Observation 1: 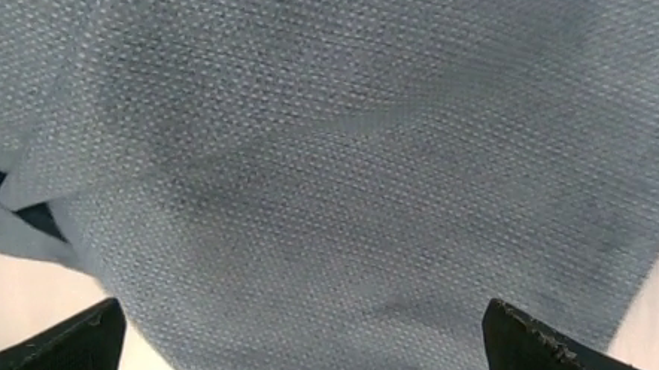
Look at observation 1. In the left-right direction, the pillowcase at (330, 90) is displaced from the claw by 8 mm to the right.
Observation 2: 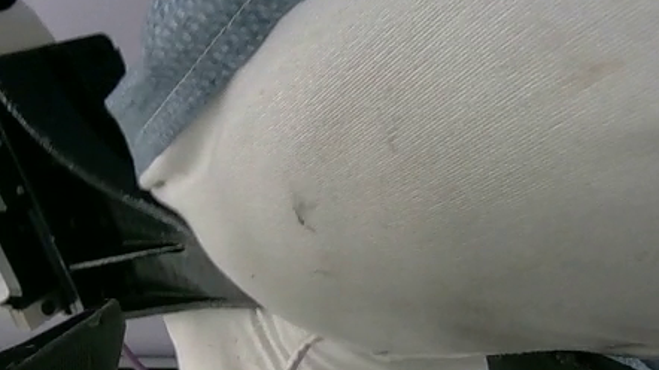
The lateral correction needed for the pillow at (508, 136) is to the right.
